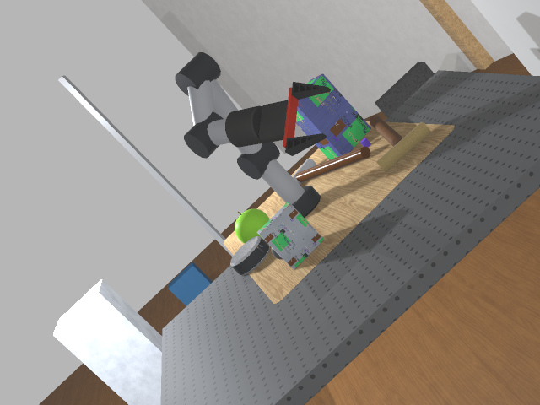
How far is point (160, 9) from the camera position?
631.5cm

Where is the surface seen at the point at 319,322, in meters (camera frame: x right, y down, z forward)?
(0.072, 0.175, 1.164)

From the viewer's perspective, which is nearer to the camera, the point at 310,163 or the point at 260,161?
the point at 260,161

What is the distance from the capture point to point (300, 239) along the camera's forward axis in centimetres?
142.4

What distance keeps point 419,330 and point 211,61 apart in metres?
1.56

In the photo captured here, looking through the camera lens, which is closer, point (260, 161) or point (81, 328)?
point (260, 161)

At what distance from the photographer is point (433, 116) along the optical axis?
1.52 m

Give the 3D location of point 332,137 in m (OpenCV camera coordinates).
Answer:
(0.138, -0.142, 1.753)

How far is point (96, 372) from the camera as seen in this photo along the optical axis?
2.81 meters

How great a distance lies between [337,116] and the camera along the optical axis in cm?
176.1

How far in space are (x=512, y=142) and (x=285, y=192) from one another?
22.78 inches

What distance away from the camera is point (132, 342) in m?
2.81

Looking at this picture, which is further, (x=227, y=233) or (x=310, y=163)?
(x=227, y=233)

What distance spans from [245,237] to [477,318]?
3.783 ft

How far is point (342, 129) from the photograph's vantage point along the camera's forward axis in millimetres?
1764

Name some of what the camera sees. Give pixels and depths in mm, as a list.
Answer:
- can [250, 256]: 1602 mm

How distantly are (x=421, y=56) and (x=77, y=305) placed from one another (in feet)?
9.29

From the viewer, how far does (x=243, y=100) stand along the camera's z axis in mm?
6545
